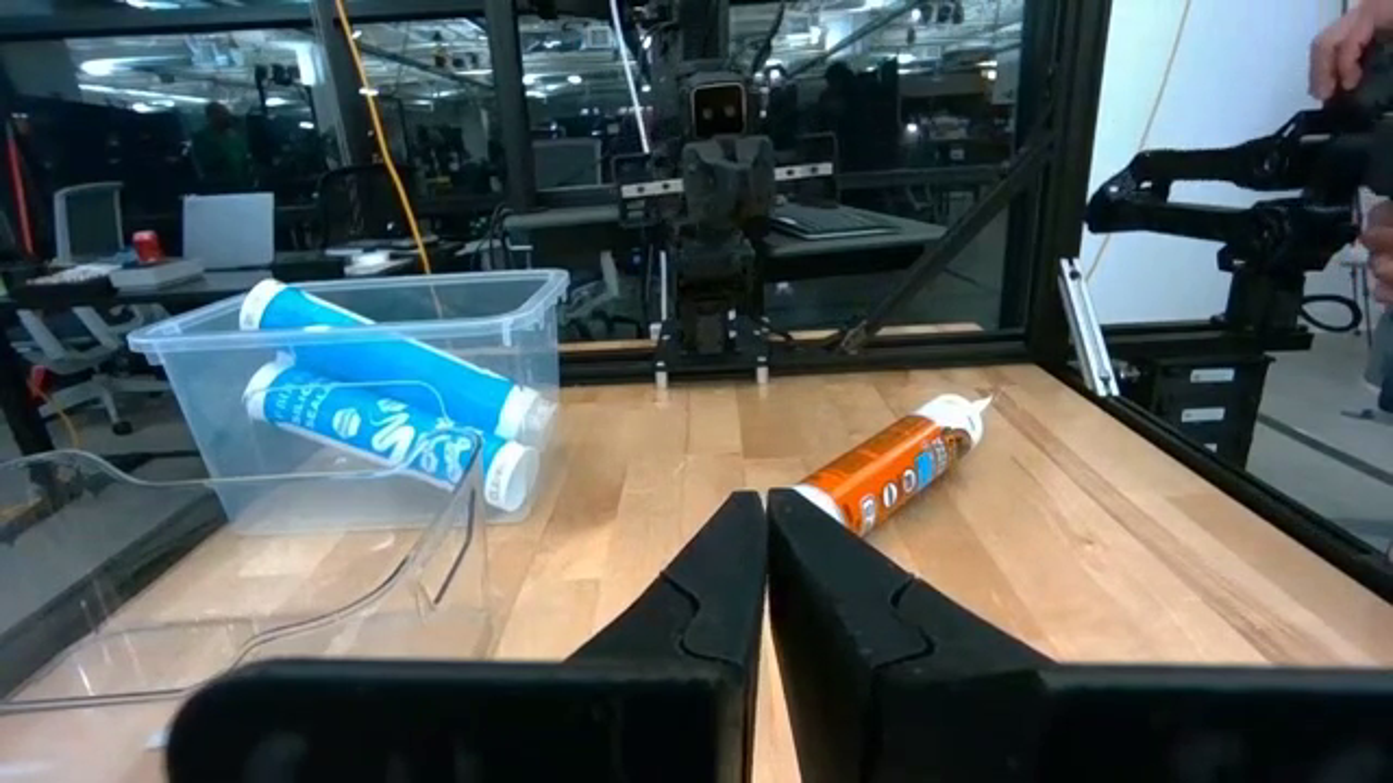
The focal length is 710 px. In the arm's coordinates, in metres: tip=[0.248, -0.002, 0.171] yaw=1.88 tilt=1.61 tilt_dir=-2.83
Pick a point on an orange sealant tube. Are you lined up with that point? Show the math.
Orange sealant tube: pixel (867, 481)
Spot straight below the gripper: below the picture
Offset right in the picture ~ 0.087 m
Offset up in the picture ~ 0.311 m
Picture right, in the arm's axes = (cos(yaw), sin(yaw)) = (cos(1.88), sin(1.88)) = (-0.304, 0.953)
Picture up, in the arm's axes = (-sin(yaw), cos(yaw)) = (-0.953, -0.304)
Move = offset right * picture right + offset up * picture up = 0.087 * (-0.304, 0.953) + 0.311 * (-0.953, -0.304) = (-0.323, -0.012) m
Target = tip + move = (0.248, -0.002) + (-0.323, -0.012) = (-0.075, -0.014) m
Distance to move = sqrt((-0.323)**2 + (-0.012)**2) = 0.323 m
Lined up (within 0.02 m)? 0.323 >= 0.02, so no
